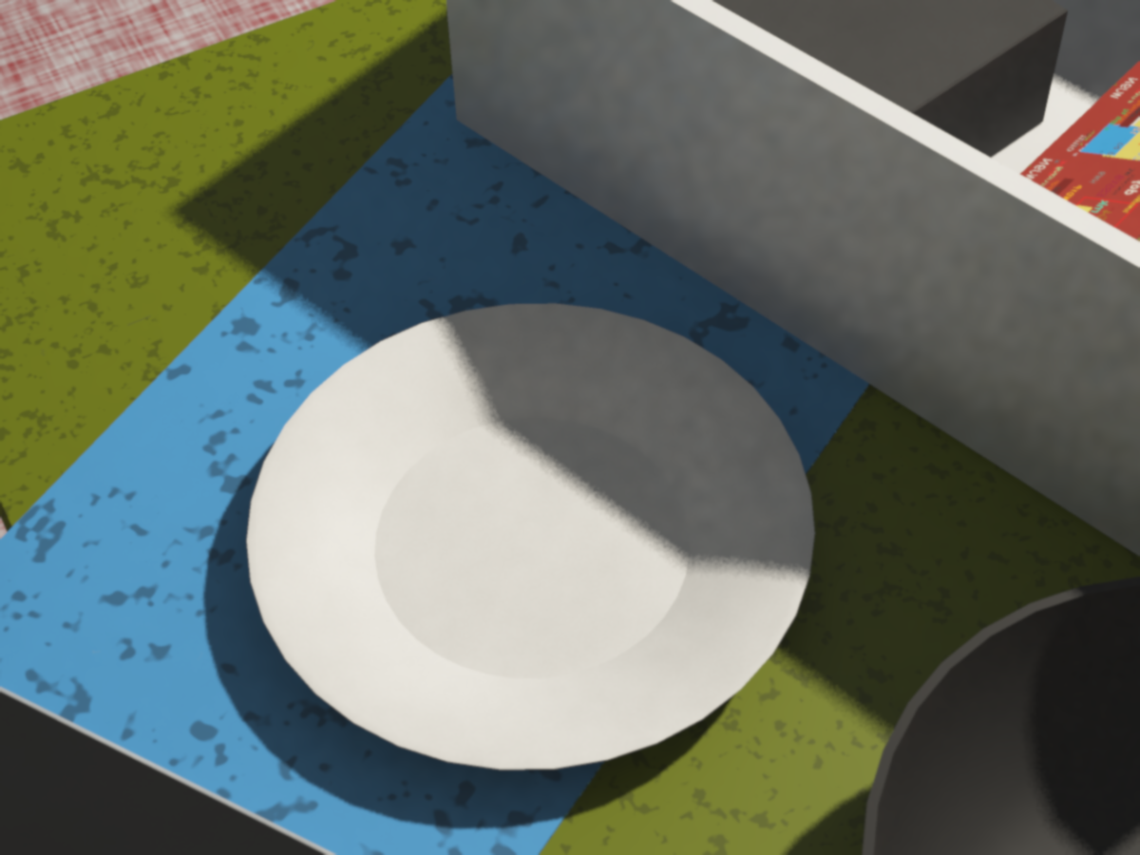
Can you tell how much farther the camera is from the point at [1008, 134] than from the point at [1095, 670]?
The point at [1008, 134] is 162 millimetres farther back.
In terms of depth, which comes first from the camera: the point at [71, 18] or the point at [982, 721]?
The point at [982, 721] sits closer.
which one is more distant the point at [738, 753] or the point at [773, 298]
The point at [773, 298] is more distant.
